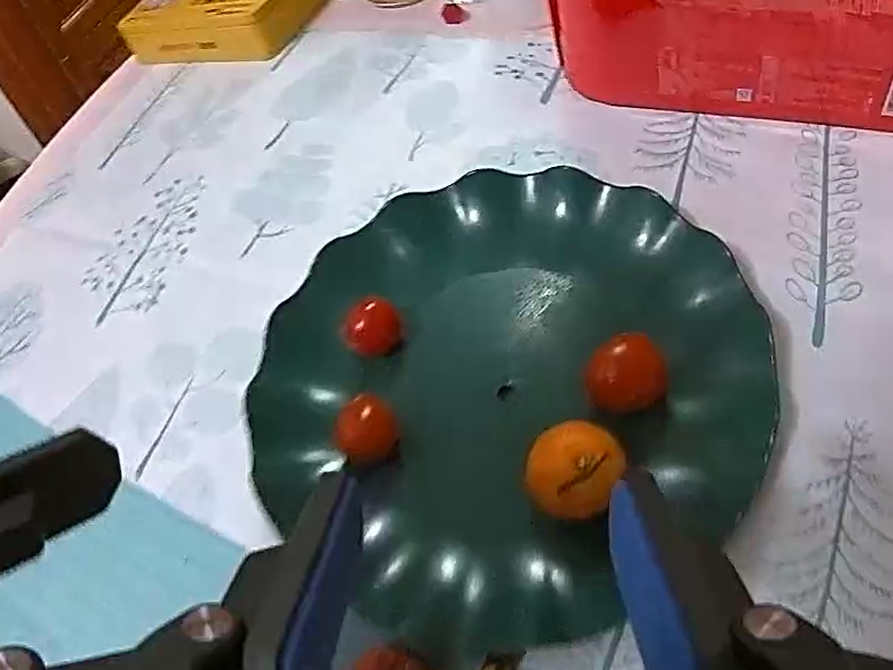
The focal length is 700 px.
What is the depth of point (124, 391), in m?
0.366
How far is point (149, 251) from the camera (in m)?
0.428
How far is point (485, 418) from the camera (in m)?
0.312
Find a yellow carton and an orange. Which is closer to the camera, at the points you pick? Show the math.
Yellow carton: pixel (245, 7), depth ≈ 50.4 cm
Orange: pixel (573, 462), depth ≈ 25.8 cm
Depths: 25.8 < 50.4
Answer: orange
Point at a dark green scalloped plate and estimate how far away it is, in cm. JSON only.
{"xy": [511, 273], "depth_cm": 35.7}
